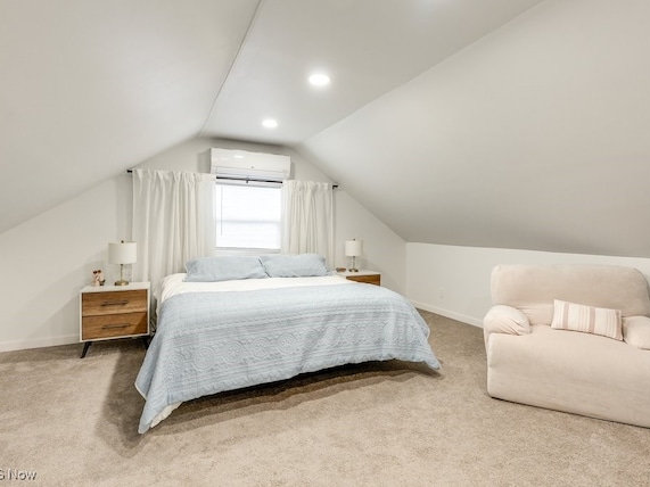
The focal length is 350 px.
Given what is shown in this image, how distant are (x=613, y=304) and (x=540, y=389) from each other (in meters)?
0.98

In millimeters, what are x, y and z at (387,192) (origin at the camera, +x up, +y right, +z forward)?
(632, 785, 4275)

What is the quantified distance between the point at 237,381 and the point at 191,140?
3.03m

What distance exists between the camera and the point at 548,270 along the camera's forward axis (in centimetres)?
283

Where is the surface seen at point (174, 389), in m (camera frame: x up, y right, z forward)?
(-0.86, -0.89, 2.08)

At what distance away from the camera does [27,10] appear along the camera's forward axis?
1.05 meters

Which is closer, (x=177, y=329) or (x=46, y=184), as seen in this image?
(x=177, y=329)

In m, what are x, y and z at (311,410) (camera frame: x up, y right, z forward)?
(-1.09, -0.09, 2.27)

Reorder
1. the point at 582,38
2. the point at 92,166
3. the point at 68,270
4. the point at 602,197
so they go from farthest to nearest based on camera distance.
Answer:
the point at 68,270, the point at 92,166, the point at 602,197, the point at 582,38

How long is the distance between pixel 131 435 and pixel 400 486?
1.50 meters

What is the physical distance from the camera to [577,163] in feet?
7.59

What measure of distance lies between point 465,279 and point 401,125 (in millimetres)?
2253

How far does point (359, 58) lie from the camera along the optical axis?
219 centimetres

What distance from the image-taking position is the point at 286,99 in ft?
9.68

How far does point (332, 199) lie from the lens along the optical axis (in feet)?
16.0

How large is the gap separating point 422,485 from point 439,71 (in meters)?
2.39

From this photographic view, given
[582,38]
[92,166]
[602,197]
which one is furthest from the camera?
[92,166]

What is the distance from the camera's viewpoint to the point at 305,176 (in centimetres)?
477

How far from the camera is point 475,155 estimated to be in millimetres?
2807

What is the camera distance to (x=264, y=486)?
160 centimetres

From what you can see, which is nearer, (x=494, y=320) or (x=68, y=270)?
(x=494, y=320)

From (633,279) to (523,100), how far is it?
167 cm

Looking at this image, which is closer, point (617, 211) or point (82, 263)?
point (617, 211)
